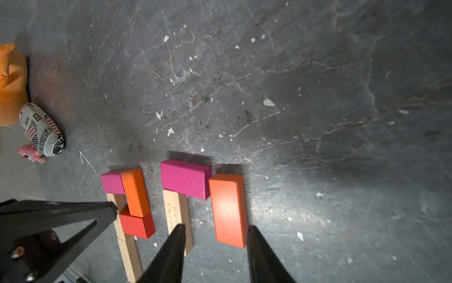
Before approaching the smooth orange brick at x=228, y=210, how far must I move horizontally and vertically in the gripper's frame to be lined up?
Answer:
9 millimetres right and 32 millimetres down
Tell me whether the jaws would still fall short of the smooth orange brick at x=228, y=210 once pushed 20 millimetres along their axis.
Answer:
yes
